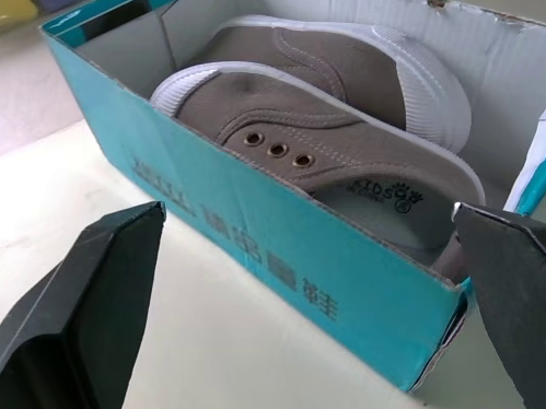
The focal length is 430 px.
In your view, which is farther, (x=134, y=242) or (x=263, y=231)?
(x=263, y=231)

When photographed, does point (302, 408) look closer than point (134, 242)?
No

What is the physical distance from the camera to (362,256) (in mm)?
125

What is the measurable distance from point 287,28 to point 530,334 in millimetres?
202

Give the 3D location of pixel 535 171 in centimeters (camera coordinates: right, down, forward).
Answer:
(8.1, -1.0, 13.2)

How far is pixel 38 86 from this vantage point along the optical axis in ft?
1.109

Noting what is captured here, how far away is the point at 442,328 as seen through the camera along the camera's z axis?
119 millimetres

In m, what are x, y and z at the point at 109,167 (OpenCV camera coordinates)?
(-0.101, -0.023, 0.267)

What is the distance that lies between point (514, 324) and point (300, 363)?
4.56 inches

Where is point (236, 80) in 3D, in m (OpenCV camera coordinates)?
(-0.017, -0.060, 0.207)

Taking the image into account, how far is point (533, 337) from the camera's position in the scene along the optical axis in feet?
0.236

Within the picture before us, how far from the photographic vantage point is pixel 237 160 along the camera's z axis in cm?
13.9

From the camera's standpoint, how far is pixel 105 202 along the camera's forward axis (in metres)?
0.248

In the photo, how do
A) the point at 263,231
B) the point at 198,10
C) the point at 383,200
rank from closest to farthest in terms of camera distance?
the point at 263,231 < the point at 383,200 < the point at 198,10

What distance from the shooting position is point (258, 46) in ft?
0.801

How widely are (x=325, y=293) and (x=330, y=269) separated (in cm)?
2.0

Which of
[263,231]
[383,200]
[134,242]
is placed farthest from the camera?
[383,200]

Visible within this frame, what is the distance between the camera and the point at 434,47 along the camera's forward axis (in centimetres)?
20.4

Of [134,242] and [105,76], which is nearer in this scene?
[134,242]

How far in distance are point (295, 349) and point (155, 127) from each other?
109mm

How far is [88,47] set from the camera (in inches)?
8.68

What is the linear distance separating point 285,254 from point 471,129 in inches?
4.84

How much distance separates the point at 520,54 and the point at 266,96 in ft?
0.367
